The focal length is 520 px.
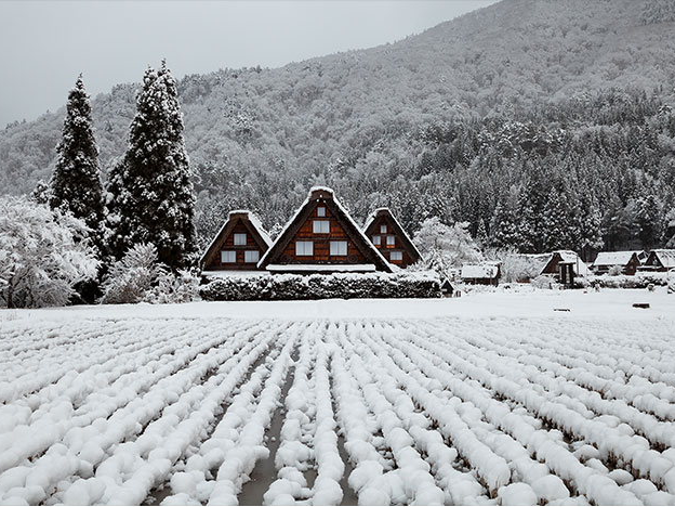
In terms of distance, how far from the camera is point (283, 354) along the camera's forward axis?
26.3 feet

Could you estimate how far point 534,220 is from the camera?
75.8 m

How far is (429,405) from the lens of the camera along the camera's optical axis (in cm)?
472

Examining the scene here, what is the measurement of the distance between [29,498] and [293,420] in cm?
200

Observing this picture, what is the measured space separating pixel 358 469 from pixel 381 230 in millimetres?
45491

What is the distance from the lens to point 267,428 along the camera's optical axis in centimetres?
433

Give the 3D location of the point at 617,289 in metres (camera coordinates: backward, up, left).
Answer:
(-41.33, -2.83, -21.78)

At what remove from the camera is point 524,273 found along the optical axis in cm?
6728

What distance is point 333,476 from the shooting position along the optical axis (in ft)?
10.2

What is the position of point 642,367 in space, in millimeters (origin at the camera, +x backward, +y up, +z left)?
(-6658, -1432, -3816)

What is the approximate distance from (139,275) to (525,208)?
66.0 metres

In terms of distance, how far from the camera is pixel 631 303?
2253 centimetres

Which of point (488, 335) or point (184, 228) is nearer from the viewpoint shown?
point (488, 335)

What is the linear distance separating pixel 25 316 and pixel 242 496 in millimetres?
14482

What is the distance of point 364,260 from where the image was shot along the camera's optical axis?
1245 inches

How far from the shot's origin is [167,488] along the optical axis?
10.1 ft

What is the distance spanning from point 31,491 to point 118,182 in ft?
87.3

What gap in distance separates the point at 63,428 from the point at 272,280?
20.3m

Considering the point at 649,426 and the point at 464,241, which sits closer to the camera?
the point at 649,426

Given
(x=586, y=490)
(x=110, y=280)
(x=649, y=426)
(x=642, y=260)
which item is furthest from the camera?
(x=642, y=260)

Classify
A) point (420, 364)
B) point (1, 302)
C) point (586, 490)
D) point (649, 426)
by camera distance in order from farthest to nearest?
1. point (1, 302)
2. point (420, 364)
3. point (649, 426)
4. point (586, 490)

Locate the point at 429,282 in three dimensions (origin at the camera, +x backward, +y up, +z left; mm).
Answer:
(-25261, -1384, -4449)

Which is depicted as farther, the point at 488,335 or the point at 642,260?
the point at 642,260
